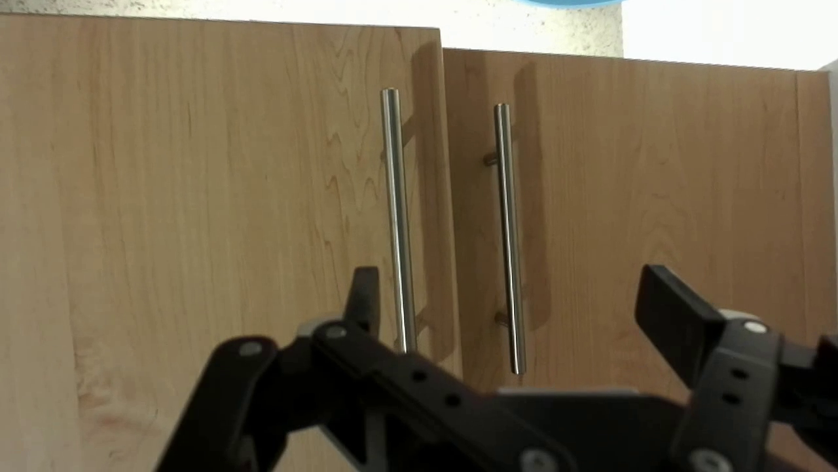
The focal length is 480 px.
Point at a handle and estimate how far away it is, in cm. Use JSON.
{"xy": [501, 158], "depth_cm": 36.3}
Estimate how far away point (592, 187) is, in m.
0.420
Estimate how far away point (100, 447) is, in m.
0.296
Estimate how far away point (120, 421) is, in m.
0.300
